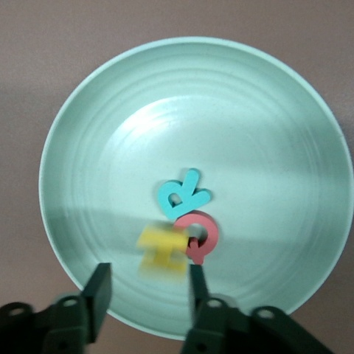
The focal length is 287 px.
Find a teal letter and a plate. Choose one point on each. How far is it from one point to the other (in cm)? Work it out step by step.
Teal letter: at (181, 196), depth ≈ 19.7 cm
Plate: at (261, 133), depth ≈ 18.6 cm
Gap across the image ≈ 6.6 cm
Depth gap = 19.7 - 18.6 = 1.1 cm
Total distance = √(gap across the image² + depth gap²) = √(6.6² + 1.1²) = 6.7 cm
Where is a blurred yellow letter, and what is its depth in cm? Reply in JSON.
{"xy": [163, 249], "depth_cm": 20.3}
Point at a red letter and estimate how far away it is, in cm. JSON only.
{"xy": [199, 236], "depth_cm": 20.5}
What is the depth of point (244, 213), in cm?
19.9
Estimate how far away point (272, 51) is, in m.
0.181
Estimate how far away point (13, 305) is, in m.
0.117
